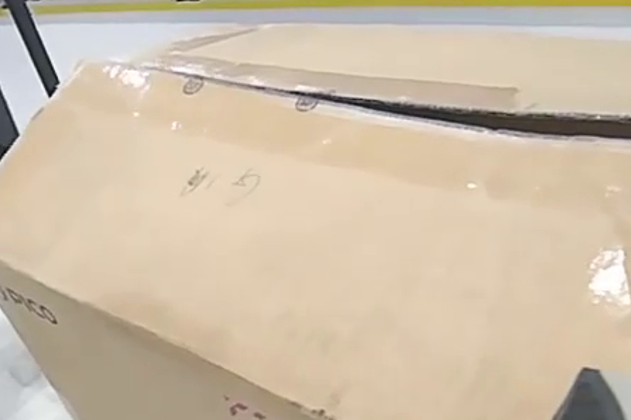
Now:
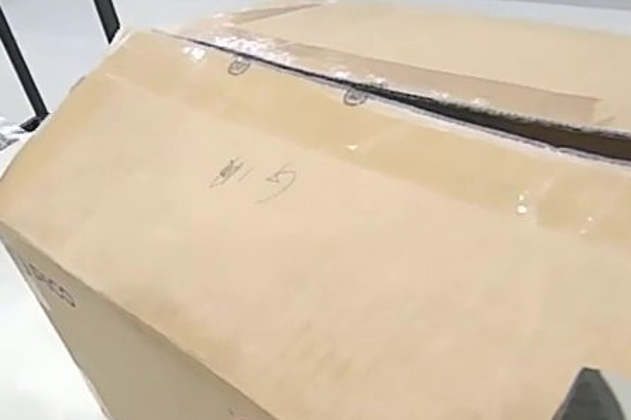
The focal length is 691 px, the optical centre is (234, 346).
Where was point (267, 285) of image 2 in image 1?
[247, 277]
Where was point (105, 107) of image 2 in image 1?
[67, 134]
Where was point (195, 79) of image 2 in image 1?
[152, 101]
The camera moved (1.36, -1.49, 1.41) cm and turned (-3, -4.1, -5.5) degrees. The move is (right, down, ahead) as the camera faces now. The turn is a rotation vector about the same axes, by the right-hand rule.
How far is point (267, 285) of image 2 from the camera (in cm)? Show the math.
Match in image 1: (247, 277)
Lens distortion: small
Without the rotation = (247, 277) rotated by (3, 4.1, 5.5) degrees = (305, 244)
Disparity in y = 244 - 285 = -41 px
Pixels from centre = 244 - 346 = -102 px
Depth = (focal length * move down - pixels from centre * move ahead) / disparity = (691 * (-1.49) - (-102) * 1.41) / (-41) = (-1029.59 - (-143.82)) / (-41) = -885.77 / (-41) = 21.6 cm
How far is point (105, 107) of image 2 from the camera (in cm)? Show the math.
Match in image 1: (67, 134)
Lens distortion: small
Without the rotation = (67, 134) rotated by (3, 4.1, 5.5) degrees = (139, 84)
Disparity in x = 139 - 105 = 34 px
Pixels from centre = 139 - 234 = -95 px
Depth = (focal length * move right - pixels from centre * move ahead) / disparity = (691 * 1.36 - (-95) * 1.41) / 34 = (939.76 - (-133.95)) / 34 = 1073.71 / 34 = 31.6 cm
